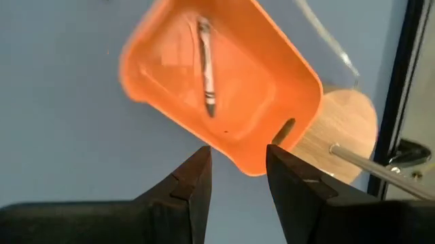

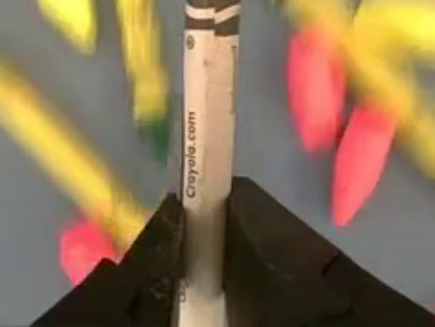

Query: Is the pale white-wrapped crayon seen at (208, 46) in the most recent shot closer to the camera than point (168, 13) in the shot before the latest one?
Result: yes
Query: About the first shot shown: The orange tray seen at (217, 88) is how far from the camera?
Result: 21.9 cm
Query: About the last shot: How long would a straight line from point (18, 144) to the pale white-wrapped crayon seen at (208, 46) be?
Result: 7.0 cm
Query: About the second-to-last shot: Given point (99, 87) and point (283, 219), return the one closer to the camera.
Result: point (283, 219)
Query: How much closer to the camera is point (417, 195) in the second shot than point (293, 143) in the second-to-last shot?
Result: 4.8 cm
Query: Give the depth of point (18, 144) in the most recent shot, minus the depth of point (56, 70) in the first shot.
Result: -3.2 cm
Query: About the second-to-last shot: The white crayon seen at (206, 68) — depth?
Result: 20.4 cm
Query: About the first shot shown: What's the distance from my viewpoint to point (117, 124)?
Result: 19.9 cm
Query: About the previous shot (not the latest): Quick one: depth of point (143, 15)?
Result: 18.2 cm
